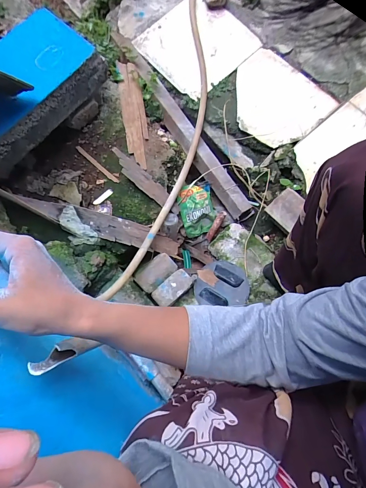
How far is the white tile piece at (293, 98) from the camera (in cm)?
81.2
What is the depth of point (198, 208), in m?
0.793
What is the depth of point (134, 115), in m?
0.771
